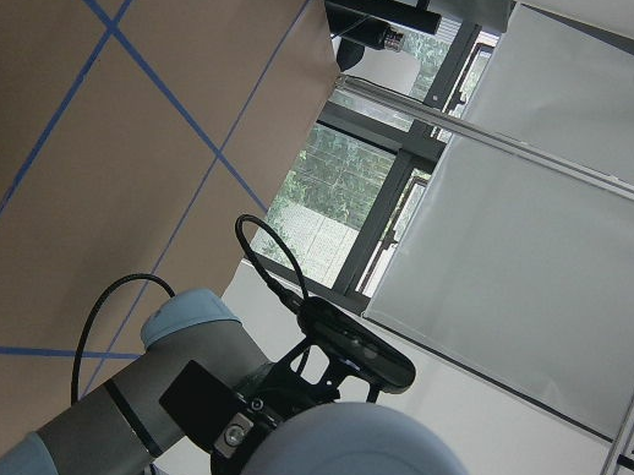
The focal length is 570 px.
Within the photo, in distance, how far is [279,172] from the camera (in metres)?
1.324

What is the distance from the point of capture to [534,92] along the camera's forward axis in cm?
269.4

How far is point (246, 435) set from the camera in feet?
1.060

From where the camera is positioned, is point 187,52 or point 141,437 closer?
point 141,437

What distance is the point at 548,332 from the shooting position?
97.59 inches

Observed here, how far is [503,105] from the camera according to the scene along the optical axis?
2.705 m

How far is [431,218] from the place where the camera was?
261.7cm

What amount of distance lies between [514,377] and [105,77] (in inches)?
89.10

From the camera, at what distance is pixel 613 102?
2638mm

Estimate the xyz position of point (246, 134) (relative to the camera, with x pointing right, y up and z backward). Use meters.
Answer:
(-0.133, 0.196, -1.066)

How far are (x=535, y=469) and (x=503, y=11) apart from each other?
6.577 ft

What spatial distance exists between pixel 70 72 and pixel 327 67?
794mm

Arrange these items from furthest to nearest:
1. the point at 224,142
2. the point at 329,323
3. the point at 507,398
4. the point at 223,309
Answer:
the point at 507,398
the point at 224,142
the point at 223,309
the point at 329,323

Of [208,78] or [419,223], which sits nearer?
[208,78]

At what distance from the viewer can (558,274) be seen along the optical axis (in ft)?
8.221

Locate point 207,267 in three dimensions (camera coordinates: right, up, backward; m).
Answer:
(-0.229, -0.062, -1.183)

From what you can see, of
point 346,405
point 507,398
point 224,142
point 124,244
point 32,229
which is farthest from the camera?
point 507,398

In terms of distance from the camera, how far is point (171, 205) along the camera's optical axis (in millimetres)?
931

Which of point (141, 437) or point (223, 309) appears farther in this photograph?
point (223, 309)

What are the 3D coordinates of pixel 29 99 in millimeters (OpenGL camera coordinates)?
(-291, 140, -566)

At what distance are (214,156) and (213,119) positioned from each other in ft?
0.262

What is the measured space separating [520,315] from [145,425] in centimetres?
230.3

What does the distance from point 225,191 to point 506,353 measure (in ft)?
5.937
